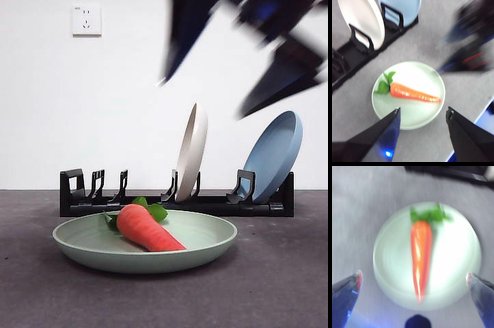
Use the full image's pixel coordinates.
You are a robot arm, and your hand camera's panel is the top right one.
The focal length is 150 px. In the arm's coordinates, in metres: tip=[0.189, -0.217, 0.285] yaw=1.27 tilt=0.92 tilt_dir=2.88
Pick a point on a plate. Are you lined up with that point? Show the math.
Plate: at (425, 77)
Where the gripper would land if it went straight down: (430, 155)
Offset right in the picture: about -0.009 m
Offset up in the picture: about 0.210 m
Picture right, in the arm's axes = (cos(yaw), sin(yaw)) = (cos(1.27), sin(1.27)) = (0.296, 0.955)
Picture up, in the arm's axes = (-sin(yaw), cos(yaw)) = (-0.955, 0.296)
Move = offset right * picture right + offset up * picture up = -0.009 * (0.296, 0.955) + 0.210 * (-0.955, 0.296) = (-0.203, 0.054) m
New position = tip + move = (0.189, -0.217) + (-0.203, 0.054) = (-0.014, -0.163) m
Distance to move = sqrt((-0.203)^2 + 0.054^2) = 0.210 m
Lined up (within 0.02 m)? 0.210 >= 0.02, so no
